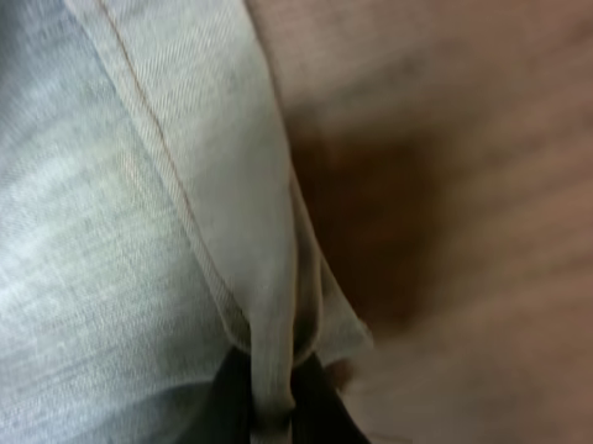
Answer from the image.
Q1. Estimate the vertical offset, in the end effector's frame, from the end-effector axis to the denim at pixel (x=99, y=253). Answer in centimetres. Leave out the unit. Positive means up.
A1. 2.2

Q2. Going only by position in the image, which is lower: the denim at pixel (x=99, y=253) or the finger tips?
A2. the finger tips

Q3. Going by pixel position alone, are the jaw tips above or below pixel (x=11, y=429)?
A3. above

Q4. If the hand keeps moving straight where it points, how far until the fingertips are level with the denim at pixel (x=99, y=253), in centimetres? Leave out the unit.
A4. 1.6

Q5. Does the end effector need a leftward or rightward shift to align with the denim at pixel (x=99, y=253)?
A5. left

